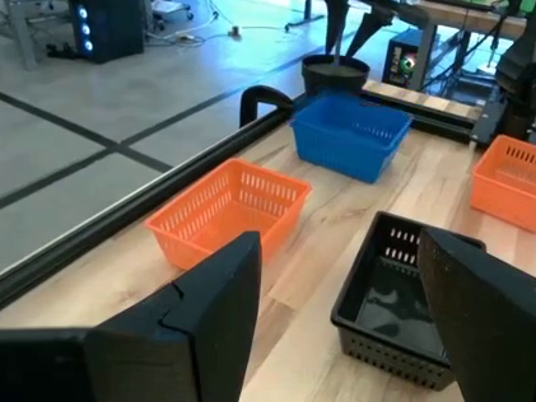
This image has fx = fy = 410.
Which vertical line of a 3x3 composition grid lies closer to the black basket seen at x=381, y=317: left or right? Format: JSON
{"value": "right"}

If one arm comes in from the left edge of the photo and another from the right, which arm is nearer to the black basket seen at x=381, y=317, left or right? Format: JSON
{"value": "right"}

